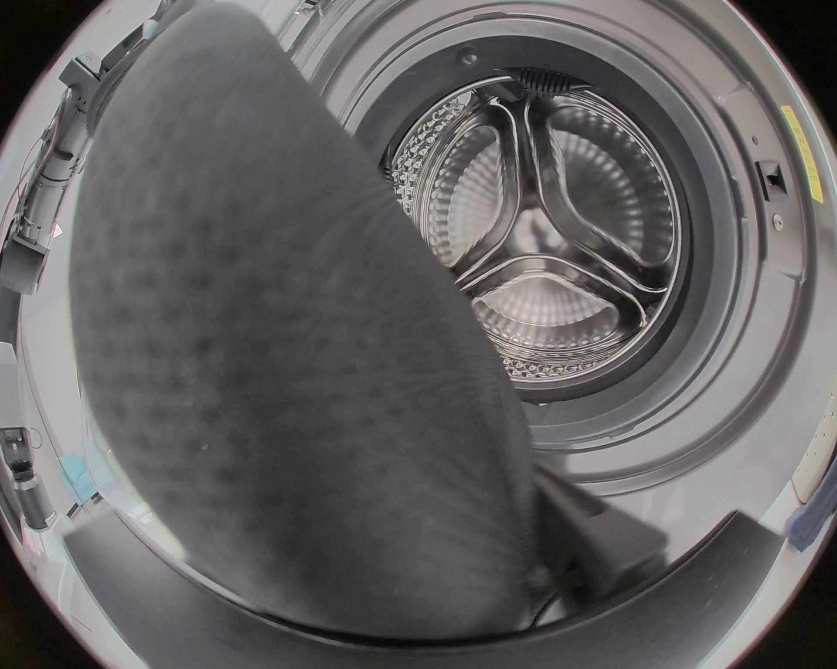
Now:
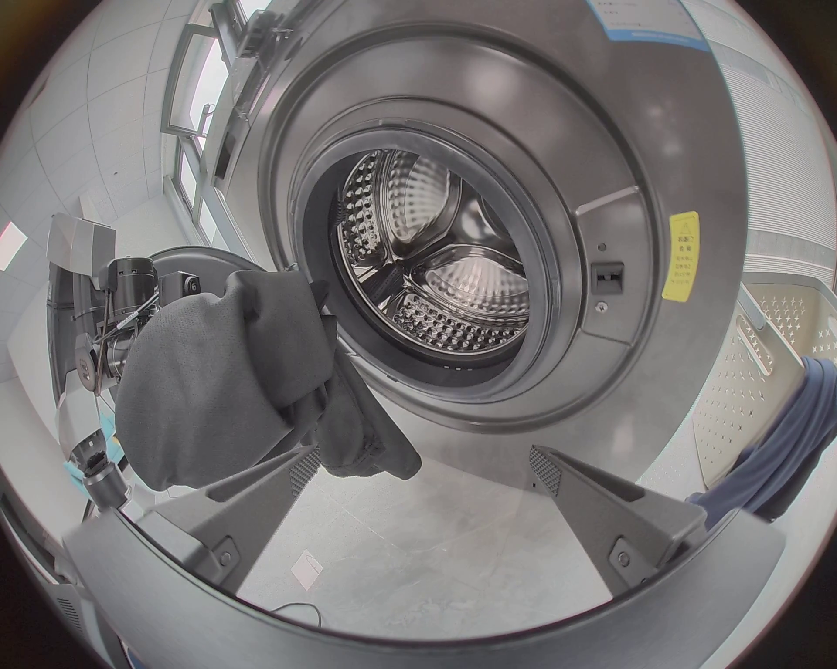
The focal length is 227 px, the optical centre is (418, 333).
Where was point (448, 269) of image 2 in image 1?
[500, 295]
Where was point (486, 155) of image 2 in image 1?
moved
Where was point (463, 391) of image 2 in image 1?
[579, 429]
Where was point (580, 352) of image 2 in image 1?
[766, 303]
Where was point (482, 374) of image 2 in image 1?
[604, 399]
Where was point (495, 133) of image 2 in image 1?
moved
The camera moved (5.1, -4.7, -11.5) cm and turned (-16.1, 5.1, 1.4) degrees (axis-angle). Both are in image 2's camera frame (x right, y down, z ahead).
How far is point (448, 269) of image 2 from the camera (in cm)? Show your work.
Match in image 1: (500, 295)
Lens distortion: small
With the camera's turn undone = (500, 295) rotated by (16.1, -5.1, -1.4) degrees = (482, 224)
Shift in y = 224 − 269 = -45 px
Pixels from centre = 224 − 333 = -109 px
Depth = (focal length × move down − pixels from centre × move ahead) ÷ shift = (227 × (-4.7) − (-109) × (-11.5)) ÷ (-45) = (-1066.9 − 1253.5) ÷ (-45) = -2320.4 ÷ (-45) = 51.6 cm
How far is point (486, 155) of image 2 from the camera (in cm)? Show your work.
Match in image 1: it moved, so can't triangulate
Estimated depth ≈ 11.1 cm
